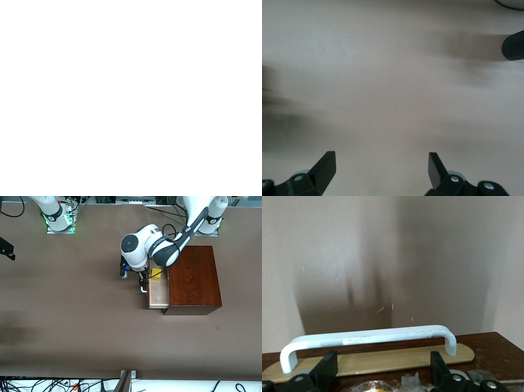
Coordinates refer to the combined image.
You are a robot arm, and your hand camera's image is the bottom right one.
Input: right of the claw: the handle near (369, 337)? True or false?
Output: False.
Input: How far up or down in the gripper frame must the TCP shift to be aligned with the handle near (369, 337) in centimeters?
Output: 2.4 centimeters up.
